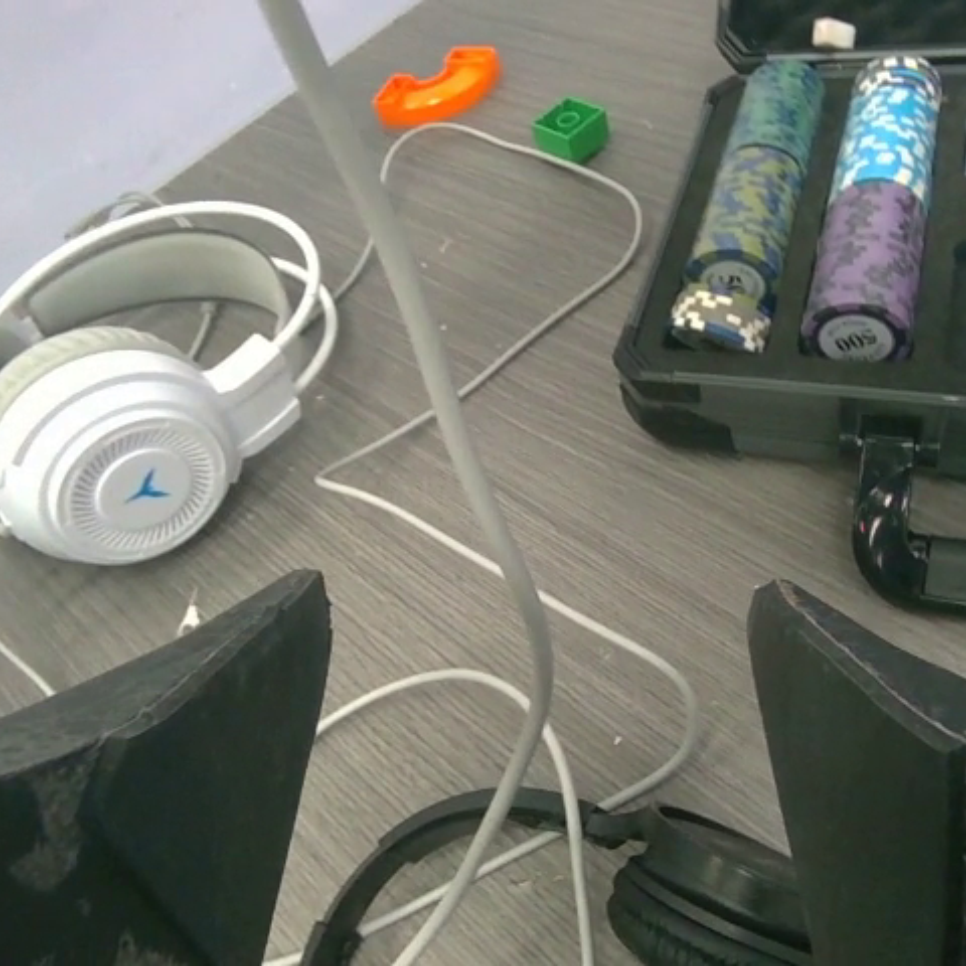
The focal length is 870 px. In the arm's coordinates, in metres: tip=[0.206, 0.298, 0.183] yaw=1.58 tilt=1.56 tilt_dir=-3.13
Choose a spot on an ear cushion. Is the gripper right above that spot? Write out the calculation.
Ear cushion: pixel (81, 343)
Where the gripper would land: (637, 824)
Error right in the picture ~ -0.202 m
Error up in the picture ~ 0.185 m
Picture right, in the arm's axes = (cos(yaw), sin(yaw)) = (cos(1.58), sin(1.58)) = (-0.009, 1.000)
Picture up, in the arm's axes = (-sin(yaw), cos(yaw)) = (-1.000, -0.009)
Move = error right * picture right + error up * picture up = -0.202 * (-0.009, 1.000) + 0.185 * (-1.000, -0.009) = (-0.183, -0.204) m
Target = tip + move = (0.206, 0.298) + (-0.183, -0.204) = (0.023, 0.094) m
Distance to move = sqrt((-0.183)**2 + (-0.204)**2) = 0.274 m
Lined up (within 0.02 m)? 0.274 >= 0.02, so no
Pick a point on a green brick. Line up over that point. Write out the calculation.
Green brick: pixel (572, 129)
Where the gripper would land: (637, 824)
Error right in the picture ~ -0.012 m
Error up in the picture ~ 0.395 m
Picture right, in the arm's axes = (cos(yaw), sin(yaw)) = (cos(1.58), sin(1.58)) = (-0.009, 1.000)
Picture up, in the arm's axes = (-sin(yaw), cos(yaw)) = (-1.000, -0.009)
Move = error right * picture right + error up * picture up = -0.012 * (-0.009, 1.000) + 0.395 * (-1.000, -0.009) = (-0.395, -0.016) m
Target = tip + move = (0.206, 0.298) + (-0.395, -0.016) = (-0.189, 0.282) m
Distance to move = sqrt((-0.395)**2 + (-0.016)**2) = 0.395 m
Lined up before moving (within 0.02 m)? 0.395 >= 0.02, so no
